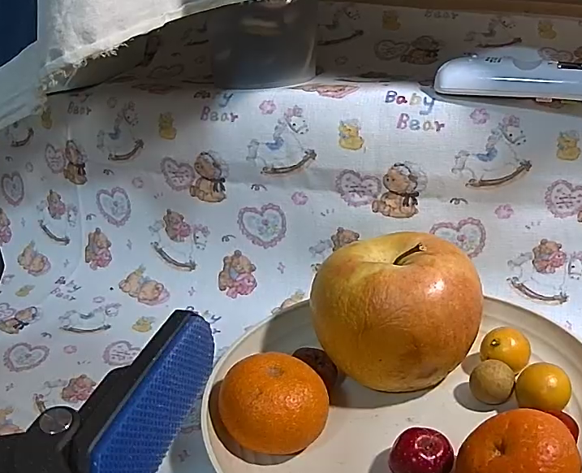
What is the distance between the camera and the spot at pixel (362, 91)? Somewhere near 29.2 cm.
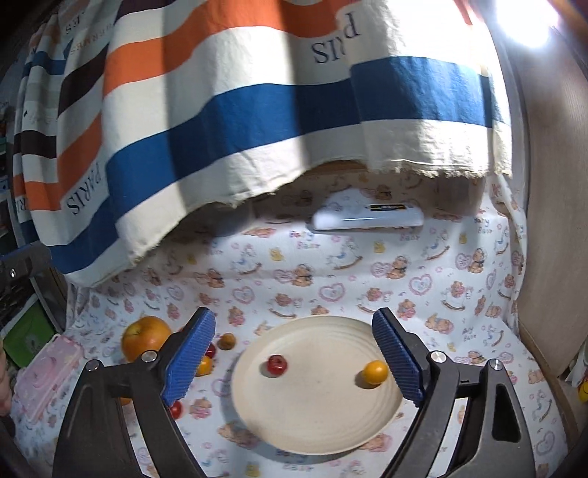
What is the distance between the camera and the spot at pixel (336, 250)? Somewhere near 27.8 cm.
